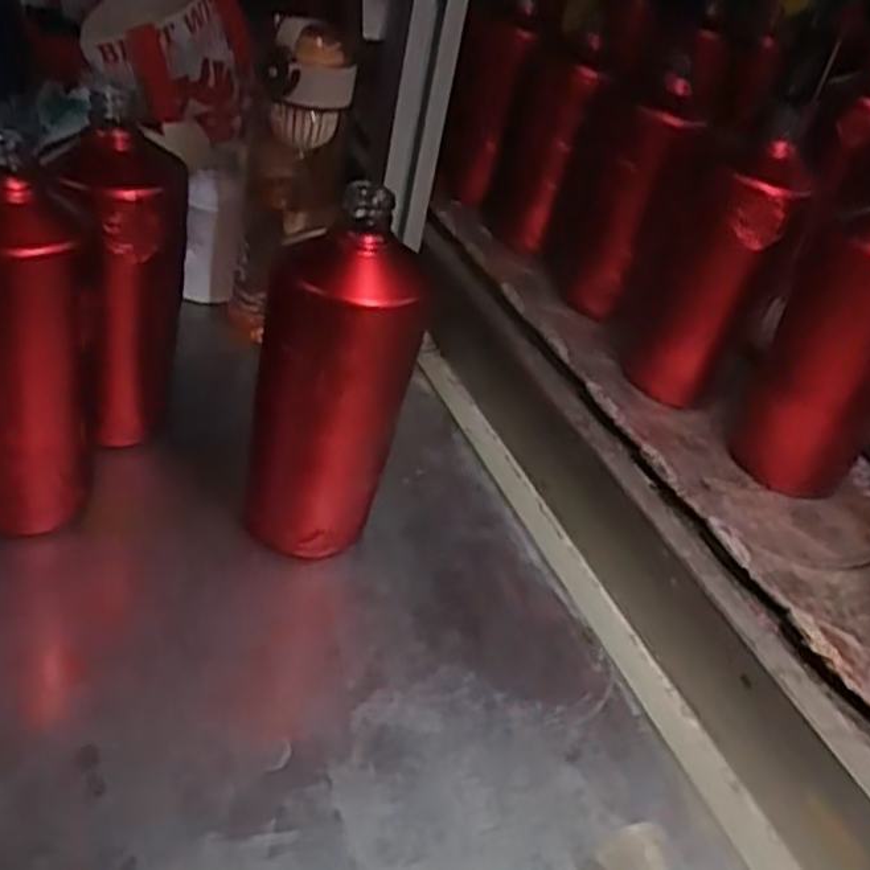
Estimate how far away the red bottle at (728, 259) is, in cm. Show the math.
Edge pixels: (795, 114), (640, 391)
Actual span ≈ 23.7 cm
Span in pixels = √((795 - 640)² + (391 - 114)²) = 317 px
Focal length ≈ 890 px
Distance from the camera = focal length · actual span / span in pixels = 890 · 23.7 / 317 = 66.5 cm
